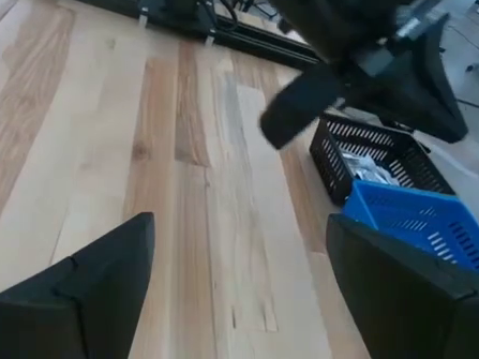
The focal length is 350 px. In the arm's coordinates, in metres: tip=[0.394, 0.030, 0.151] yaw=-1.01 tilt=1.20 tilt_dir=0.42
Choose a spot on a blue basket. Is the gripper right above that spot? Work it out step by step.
Blue basket: at (425, 218)
Where the gripper would land: below the image
Gap right in the image ≈ 0.302 m
Gap up in the image ≈ 0.184 m
Image right, in the arm's axes = (cos(yaw), sin(yaw)) = (cos(-1.01), sin(-1.01)) = (0.532, -0.847)
Image up, in the arm's axes = (-sin(yaw), cos(yaw)) = (0.847, 0.532)
Move = gap right × image right + gap up × image up = 0.302 × (0.532, -0.847) + 0.184 × (0.847, 0.532) = (0.317, -0.158) m
New position = tip + move = (0.394, 0.030) + (0.317, -0.158) = (0.711, -0.128) m
Distance to move = √(0.317² + (-0.158)²) = 0.354 m
Lined up (within 0.02 m)? 0.354 ≥ 0.02, so no
